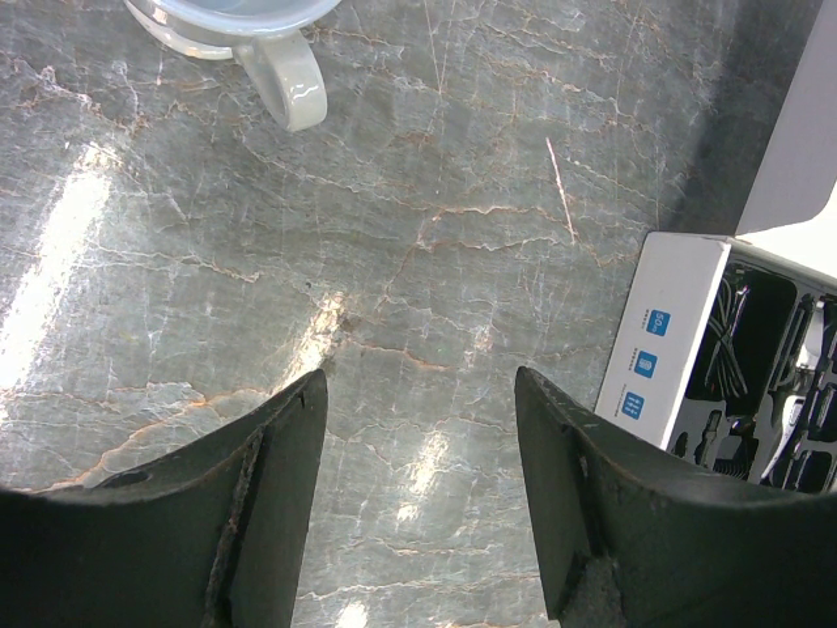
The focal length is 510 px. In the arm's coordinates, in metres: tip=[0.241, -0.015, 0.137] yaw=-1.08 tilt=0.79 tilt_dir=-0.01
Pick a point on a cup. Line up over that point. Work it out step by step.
Cup: pixel (256, 33)
Spot straight below the gripper: (311, 305)
Gap right in the image ≈ -0.035 m
Gap up in the image ≈ 0.097 m
Image right, in the arm's axes = (cos(yaw), sin(yaw)) = (cos(-1.08), sin(-1.08)) = (0.471, -0.882)
Image up, in the arm's axes = (-sin(yaw), cos(yaw)) = (0.882, 0.471)
Move = gap right * image right + gap up * image up = -0.035 * (0.471, -0.882) + 0.097 * (0.882, 0.471) = (0.069, 0.077) m
Target = tip + move = (0.241, -0.015) + (0.069, 0.077) = (0.310, 0.062) m
Distance to move = sqrt(0.069^2 + 0.077^2) = 0.103 m
Lined up to begin with (within 0.02 m)? 0.103 >= 0.02, so no
